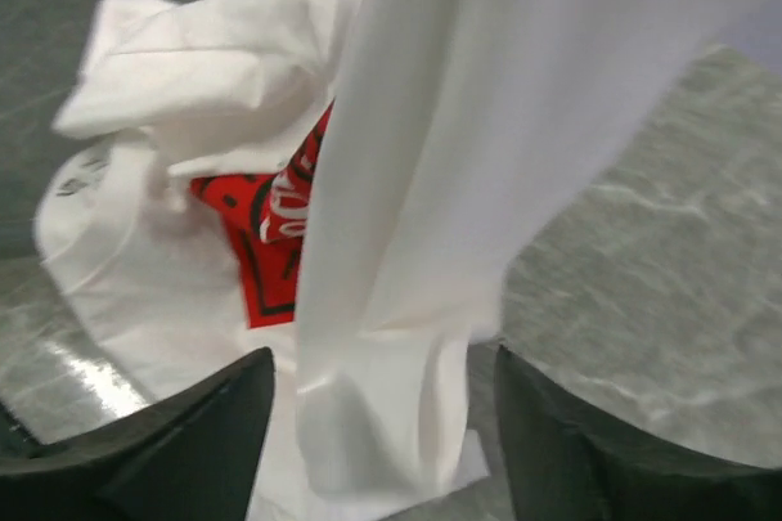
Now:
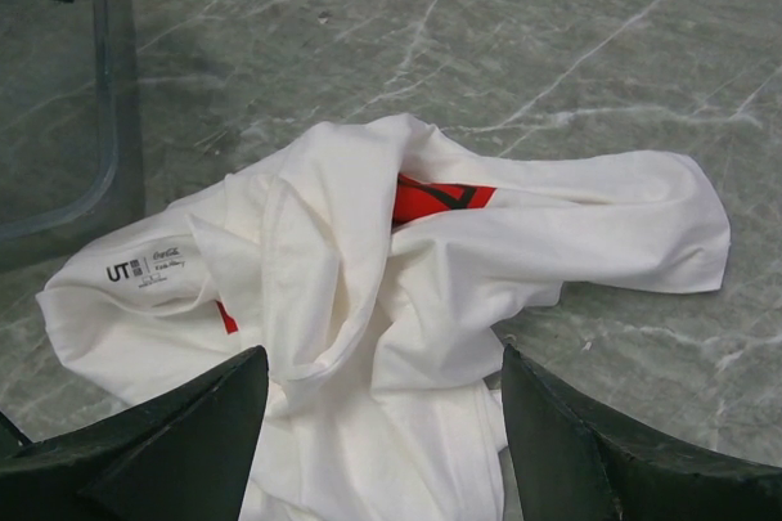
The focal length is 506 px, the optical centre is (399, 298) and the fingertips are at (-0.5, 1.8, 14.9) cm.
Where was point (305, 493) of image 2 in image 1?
[292, 497]
